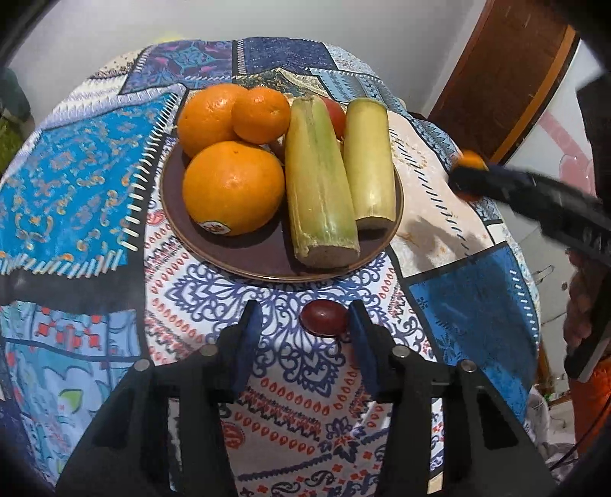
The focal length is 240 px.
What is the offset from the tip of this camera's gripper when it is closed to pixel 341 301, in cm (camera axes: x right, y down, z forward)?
(2.1, -0.2, 0.6)

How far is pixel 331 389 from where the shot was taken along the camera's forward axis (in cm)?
10.6

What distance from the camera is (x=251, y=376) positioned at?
10.2 centimetres

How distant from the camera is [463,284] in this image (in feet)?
0.557

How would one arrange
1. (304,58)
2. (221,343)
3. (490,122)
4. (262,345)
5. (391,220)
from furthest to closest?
(490,122), (304,58), (391,220), (262,345), (221,343)

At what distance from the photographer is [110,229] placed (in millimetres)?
122

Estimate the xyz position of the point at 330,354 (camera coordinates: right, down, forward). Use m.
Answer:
(0.013, 0.059, 0.119)

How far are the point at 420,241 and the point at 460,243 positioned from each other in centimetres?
5.9

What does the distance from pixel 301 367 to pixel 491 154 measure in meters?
1.929

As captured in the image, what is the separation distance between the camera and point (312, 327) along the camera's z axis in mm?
118

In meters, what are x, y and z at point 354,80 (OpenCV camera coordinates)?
(0.096, -0.332, 0.380)

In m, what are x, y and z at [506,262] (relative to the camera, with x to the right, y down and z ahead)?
(0.239, 0.020, 0.204)

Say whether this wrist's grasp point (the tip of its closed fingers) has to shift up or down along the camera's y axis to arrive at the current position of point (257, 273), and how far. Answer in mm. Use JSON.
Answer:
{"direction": "up", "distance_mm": 20}

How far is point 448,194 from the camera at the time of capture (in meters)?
0.236

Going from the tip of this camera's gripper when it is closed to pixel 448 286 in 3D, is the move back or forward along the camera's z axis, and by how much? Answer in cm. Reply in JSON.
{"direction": "forward", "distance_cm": 3.2}

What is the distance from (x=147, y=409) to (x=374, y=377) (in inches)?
2.93

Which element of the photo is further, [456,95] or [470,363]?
[456,95]

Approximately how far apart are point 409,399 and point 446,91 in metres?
2.273

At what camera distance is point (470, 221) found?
0.721 feet

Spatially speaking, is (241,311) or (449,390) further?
(241,311)

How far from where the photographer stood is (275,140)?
0.462 ft

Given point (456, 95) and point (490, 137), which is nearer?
point (490, 137)

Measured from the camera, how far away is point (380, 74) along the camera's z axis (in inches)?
51.14

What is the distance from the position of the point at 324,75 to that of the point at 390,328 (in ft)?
1.458

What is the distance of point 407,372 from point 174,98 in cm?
35.4

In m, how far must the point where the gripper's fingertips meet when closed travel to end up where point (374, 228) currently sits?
0.068

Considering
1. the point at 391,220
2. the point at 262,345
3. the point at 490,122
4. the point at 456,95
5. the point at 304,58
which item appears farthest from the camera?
the point at 456,95
